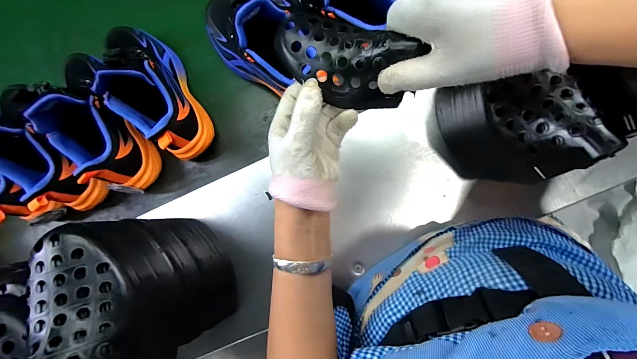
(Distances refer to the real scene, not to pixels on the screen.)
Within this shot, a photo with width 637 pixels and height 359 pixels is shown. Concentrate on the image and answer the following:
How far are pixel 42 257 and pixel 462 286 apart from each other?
39.2cm

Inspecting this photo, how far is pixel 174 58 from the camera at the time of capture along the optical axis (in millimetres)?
490

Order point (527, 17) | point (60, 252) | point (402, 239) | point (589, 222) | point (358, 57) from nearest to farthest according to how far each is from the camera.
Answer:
point (527, 17) < point (358, 57) < point (60, 252) < point (402, 239) < point (589, 222)

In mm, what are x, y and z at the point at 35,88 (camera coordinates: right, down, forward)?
(-357, -114, 371)

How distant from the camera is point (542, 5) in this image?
0.160 meters

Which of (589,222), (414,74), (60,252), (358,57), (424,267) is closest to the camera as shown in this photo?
(414,74)

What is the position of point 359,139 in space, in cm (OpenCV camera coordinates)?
(8.9, -8.6, 62.7)

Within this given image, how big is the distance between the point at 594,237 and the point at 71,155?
1062mm

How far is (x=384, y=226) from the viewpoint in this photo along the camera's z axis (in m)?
0.429

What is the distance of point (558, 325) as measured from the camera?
17.3cm

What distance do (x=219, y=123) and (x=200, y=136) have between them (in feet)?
0.188

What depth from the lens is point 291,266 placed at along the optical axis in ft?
0.911

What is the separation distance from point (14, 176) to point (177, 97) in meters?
0.272

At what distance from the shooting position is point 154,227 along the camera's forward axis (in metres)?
0.355

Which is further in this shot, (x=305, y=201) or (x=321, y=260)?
(x=321, y=260)

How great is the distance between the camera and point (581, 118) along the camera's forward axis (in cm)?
25.3

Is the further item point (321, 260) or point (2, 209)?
point (2, 209)

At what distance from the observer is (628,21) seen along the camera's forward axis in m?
0.153

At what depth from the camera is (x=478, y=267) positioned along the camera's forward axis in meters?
0.292

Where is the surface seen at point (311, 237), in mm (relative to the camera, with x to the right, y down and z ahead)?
(-6, 54, 277)

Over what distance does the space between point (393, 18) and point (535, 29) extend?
93mm

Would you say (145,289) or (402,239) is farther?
(402,239)

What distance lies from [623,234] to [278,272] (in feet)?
2.628
